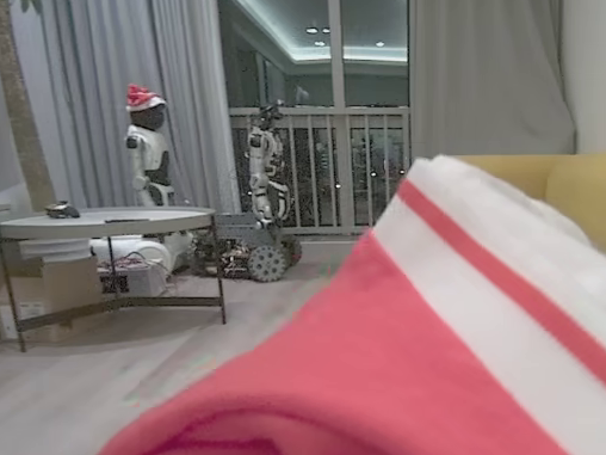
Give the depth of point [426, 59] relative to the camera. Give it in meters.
3.85 metres
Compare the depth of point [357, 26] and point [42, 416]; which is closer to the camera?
Point [42, 416]
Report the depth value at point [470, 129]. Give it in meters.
3.78 metres
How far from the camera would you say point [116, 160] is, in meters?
3.98 metres
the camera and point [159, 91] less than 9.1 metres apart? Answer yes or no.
Yes
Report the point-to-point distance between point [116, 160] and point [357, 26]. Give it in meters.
1.76 metres
